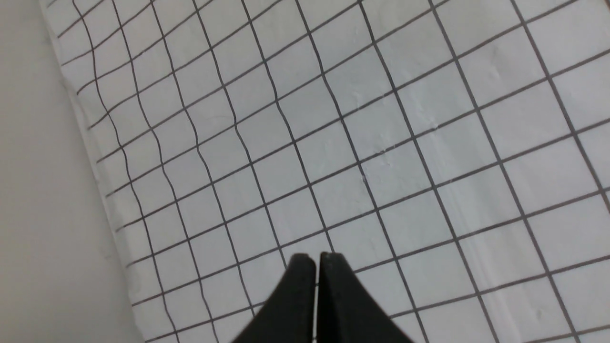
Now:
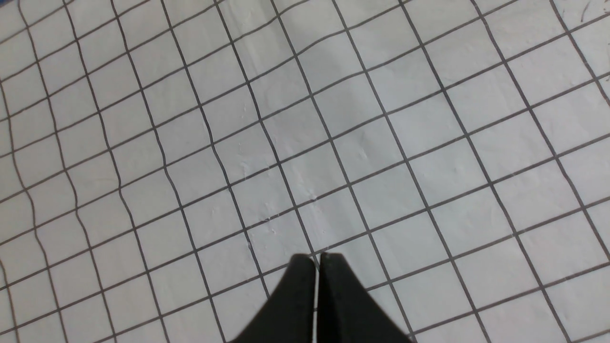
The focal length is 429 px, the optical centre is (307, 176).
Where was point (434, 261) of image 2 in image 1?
[581, 193]
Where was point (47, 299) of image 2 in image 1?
[177, 229]
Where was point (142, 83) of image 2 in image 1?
[251, 14]
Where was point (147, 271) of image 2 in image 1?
[264, 204]
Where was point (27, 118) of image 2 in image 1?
[147, 58]
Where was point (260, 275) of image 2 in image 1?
[375, 209]
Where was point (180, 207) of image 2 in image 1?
[293, 142]
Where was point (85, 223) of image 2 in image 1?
[206, 159]
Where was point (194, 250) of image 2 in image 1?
[308, 184]
